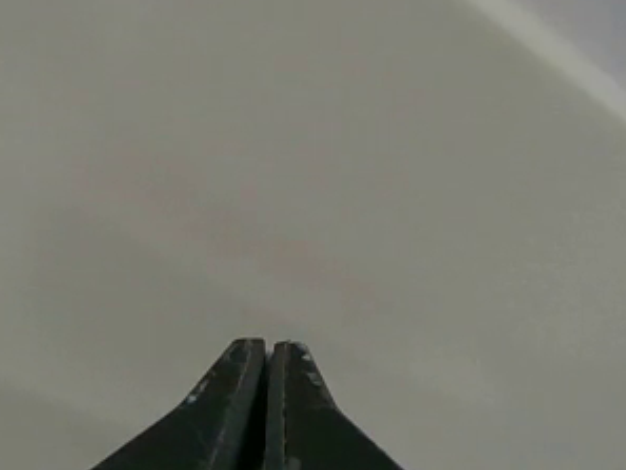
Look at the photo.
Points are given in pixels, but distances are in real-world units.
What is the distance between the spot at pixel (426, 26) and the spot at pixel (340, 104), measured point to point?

4.8 cm.

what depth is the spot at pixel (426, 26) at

34.0 cm.

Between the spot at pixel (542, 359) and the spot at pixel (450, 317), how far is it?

6.8 cm.

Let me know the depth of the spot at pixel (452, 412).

49.0 cm.

